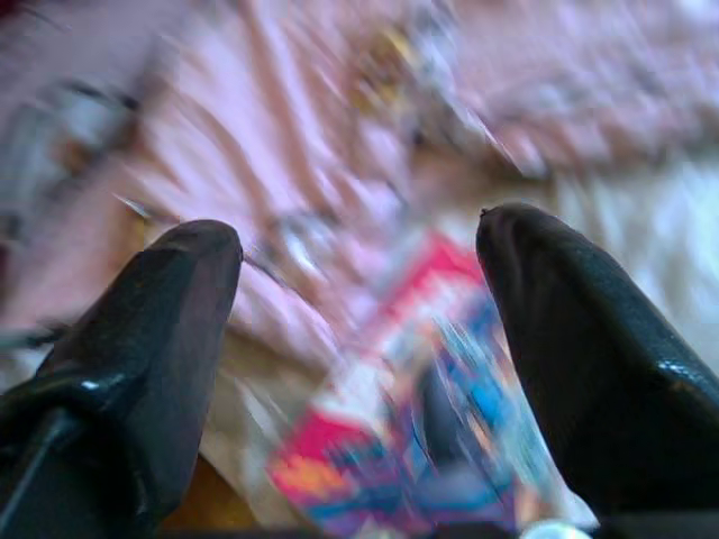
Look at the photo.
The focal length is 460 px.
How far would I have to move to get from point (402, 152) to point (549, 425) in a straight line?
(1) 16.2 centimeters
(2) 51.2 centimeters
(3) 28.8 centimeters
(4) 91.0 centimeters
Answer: (3)
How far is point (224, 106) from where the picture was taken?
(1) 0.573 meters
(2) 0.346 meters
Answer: (2)
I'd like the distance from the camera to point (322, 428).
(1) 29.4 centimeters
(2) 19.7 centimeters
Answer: (1)
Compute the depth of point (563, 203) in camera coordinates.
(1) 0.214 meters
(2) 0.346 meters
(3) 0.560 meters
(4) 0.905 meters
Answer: (2)
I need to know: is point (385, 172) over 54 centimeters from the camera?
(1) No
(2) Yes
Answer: (1)
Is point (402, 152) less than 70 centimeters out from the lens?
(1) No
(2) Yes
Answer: (2)
